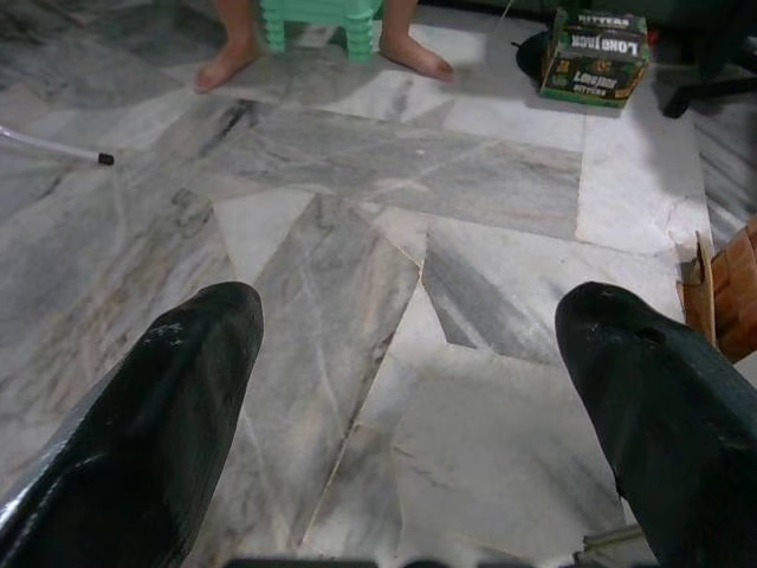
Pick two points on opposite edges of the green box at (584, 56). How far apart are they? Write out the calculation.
Actual size ≈ 23.4 cm
Edges: (545, 52), (647, 63)
Size in pixels = √((647 - 545)² + (63 - 52)²) = 103 px
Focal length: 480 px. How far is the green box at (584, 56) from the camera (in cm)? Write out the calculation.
Distance = focal length × actual size / size in pixels = 480 × 23.4 / 103 = 109.0 cm
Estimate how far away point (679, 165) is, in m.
1.105
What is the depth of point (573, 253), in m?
0.956
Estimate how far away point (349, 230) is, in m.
0.998
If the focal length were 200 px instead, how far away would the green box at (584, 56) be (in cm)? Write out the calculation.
Distance = focal length × actual size / size in pixels = 200 × 23.4 / 103 = 45.4 cm
